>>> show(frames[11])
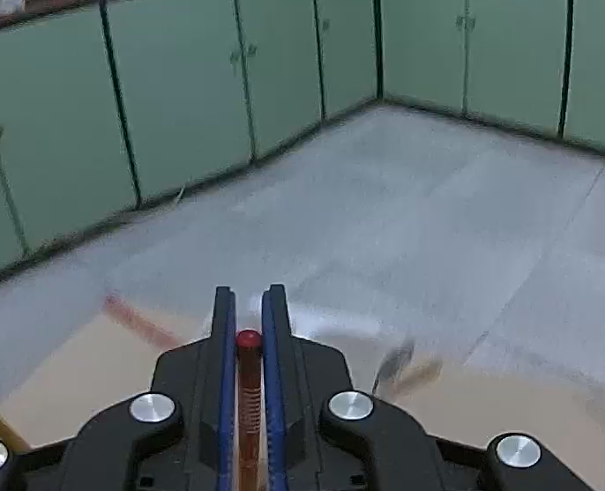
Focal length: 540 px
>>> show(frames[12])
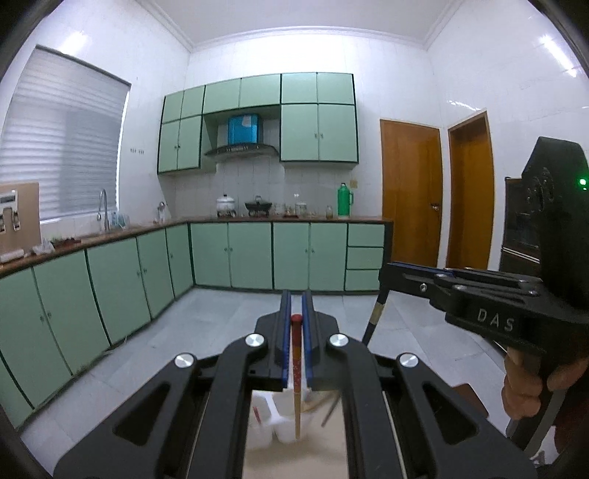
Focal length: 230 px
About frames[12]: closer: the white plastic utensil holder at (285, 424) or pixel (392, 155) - the white plastic utensil holder at (285, 424)
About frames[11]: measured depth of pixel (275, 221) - 1.7 meters
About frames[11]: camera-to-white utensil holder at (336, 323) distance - 0.4 meters
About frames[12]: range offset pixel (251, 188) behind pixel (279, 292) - 0.4 meters
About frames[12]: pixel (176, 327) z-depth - 1.5 meters
